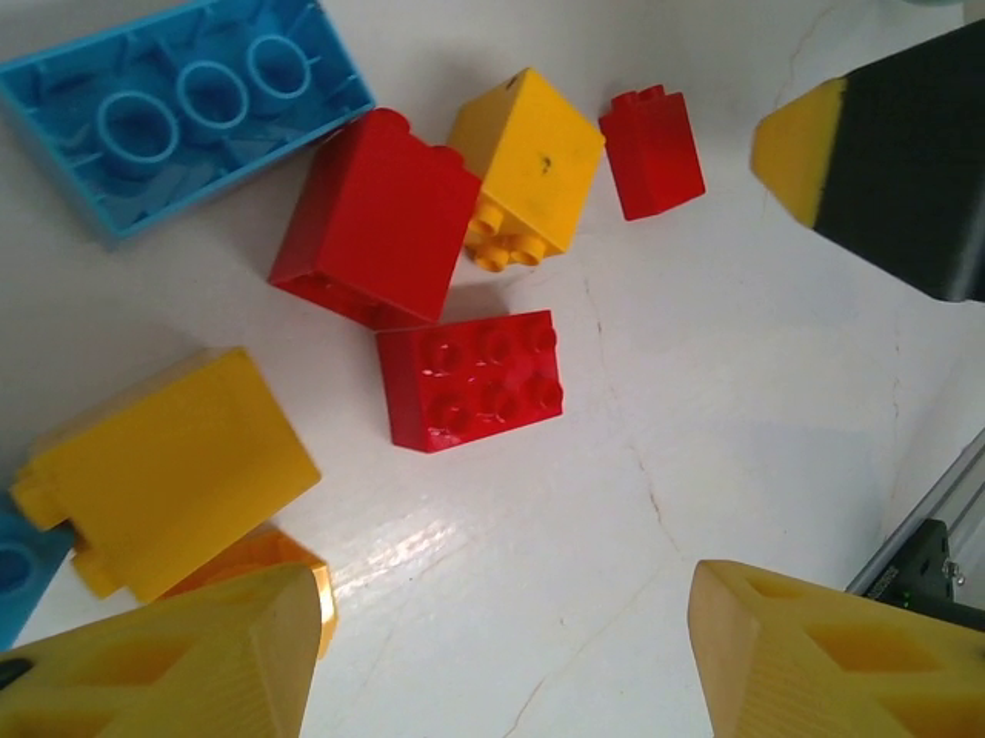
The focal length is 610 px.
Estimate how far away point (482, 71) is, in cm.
18.5
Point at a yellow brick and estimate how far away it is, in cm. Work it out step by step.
Location: (531, 149)
Opposite edges: (515, 78), (546, 256)
Size in pixels = √((546 - 515)² + (256 - 78)²) = 181 px
Physical size ≈ 4.7 cm
Distance from the camera = focal length · physical size / size in pixels = 610 · 4.7 / 181 = 15.8 cm
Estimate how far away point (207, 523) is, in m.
0.110
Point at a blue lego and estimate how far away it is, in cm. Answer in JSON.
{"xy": [148, 114], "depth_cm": 11.3}
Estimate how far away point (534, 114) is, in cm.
15.7
